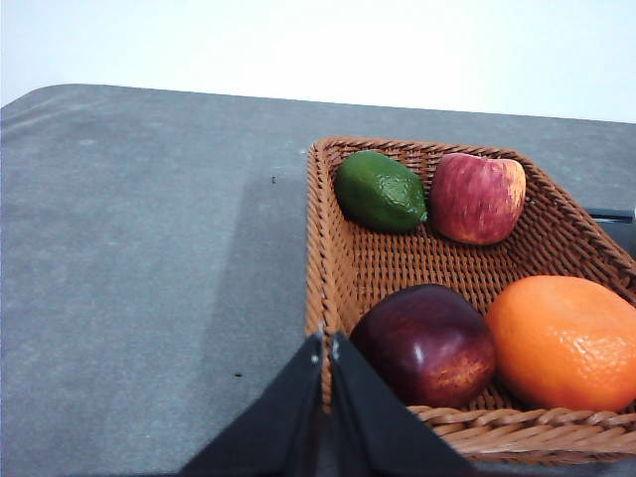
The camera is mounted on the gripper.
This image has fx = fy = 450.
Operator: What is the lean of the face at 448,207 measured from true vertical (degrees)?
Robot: about 4°
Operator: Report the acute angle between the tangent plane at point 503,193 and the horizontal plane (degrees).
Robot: about 61°
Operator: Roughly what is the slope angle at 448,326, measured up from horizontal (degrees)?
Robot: about 16°
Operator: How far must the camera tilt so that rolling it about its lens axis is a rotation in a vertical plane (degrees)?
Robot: about 33°
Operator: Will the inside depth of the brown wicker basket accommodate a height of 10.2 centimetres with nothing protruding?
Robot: no
